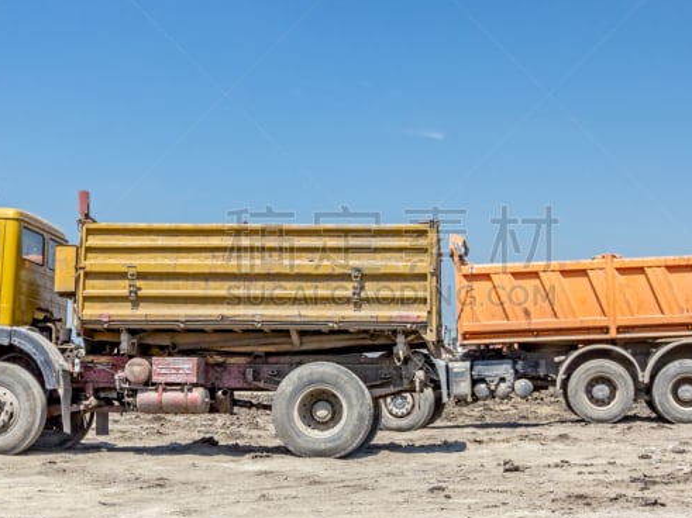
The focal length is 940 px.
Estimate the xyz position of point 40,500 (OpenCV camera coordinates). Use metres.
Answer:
(-2.70, 2.14, 8.43)

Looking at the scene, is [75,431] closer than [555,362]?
Yes

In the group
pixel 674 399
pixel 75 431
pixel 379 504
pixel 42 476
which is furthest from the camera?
pixel 674 399

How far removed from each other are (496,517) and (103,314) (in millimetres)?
5672

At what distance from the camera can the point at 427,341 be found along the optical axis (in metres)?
11.0

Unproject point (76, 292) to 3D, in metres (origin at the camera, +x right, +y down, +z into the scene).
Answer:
(-3.13, 0.39, 11.10)

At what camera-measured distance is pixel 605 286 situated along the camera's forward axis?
51.1ft

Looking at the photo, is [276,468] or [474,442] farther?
[474,442]

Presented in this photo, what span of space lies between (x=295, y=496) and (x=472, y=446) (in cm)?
451

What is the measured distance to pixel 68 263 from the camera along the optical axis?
441 inches

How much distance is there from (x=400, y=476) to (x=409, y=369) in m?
1.76

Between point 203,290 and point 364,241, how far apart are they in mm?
1952

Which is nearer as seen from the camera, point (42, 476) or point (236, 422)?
point (42, 476)

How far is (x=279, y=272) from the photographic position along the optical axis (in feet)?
35.9

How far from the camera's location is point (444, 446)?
40.9ft

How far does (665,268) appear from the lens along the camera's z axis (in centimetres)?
1552

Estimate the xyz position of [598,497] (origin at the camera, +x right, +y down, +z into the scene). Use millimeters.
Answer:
(2209, 2093, 8129)

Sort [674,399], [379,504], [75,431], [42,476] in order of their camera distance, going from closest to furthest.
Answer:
[379,504] → [42,476] → [75,431] → [674,399]

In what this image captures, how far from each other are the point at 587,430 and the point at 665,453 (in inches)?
127

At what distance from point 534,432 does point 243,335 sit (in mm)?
5324

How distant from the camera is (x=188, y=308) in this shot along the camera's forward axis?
36.2 ft

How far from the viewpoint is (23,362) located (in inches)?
451

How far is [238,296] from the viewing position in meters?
11.0
